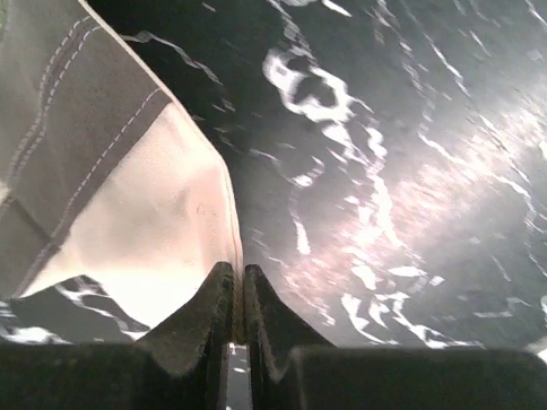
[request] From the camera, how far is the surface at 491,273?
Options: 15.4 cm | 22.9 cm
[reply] 22.9 cm
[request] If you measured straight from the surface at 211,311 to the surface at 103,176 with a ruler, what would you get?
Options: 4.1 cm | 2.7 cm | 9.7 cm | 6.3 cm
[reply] 9.7 cm
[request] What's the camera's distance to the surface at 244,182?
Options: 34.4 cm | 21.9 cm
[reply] 21.9 cm
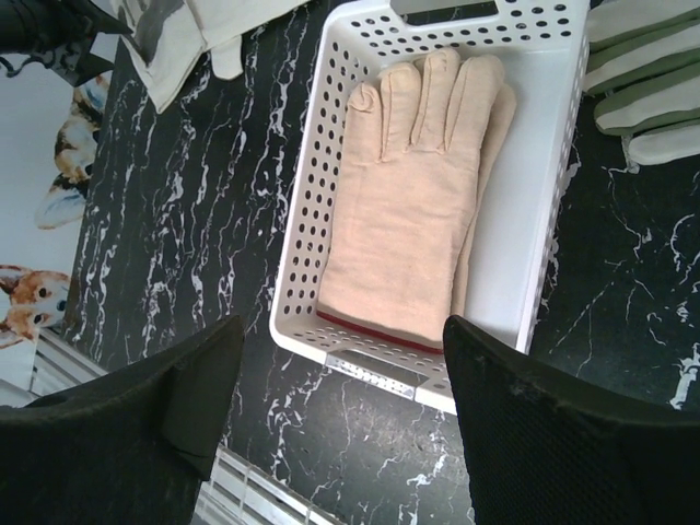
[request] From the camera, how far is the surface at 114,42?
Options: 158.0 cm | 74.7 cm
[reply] 74.7 cm
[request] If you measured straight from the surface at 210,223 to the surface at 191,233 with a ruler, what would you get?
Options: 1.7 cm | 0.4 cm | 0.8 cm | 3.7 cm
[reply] 3.7 cm
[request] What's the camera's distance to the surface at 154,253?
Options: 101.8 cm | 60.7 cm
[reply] 60.7 cm
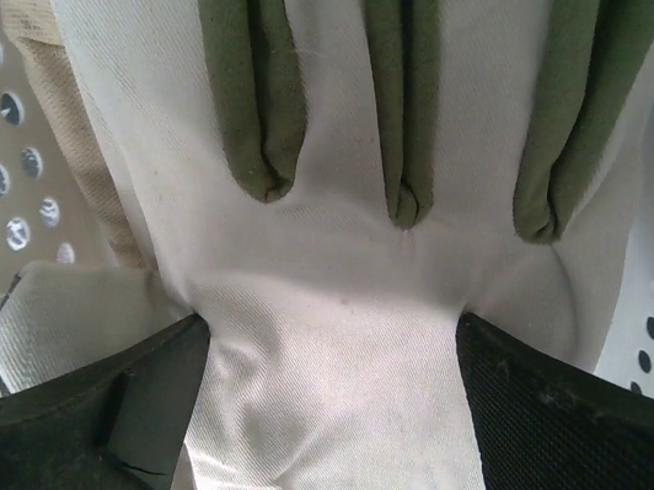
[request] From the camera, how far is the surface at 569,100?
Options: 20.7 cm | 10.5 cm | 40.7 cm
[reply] 10.5 cm
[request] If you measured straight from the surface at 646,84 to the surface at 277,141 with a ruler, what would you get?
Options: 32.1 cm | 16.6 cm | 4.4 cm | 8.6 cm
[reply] 8.6 cm
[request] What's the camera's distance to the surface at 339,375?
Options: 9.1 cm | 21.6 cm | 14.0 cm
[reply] 14.0 cm
